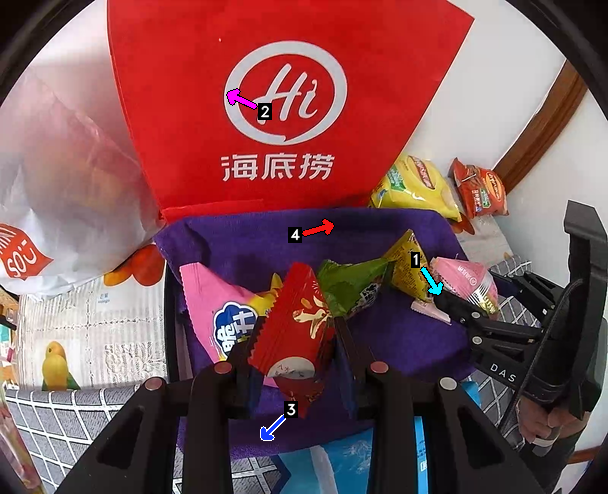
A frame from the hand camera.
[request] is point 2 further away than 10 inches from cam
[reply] nope
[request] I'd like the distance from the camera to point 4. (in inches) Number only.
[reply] 9.7
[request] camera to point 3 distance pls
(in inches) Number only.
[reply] 5.3
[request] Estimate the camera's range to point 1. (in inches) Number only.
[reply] 6.5
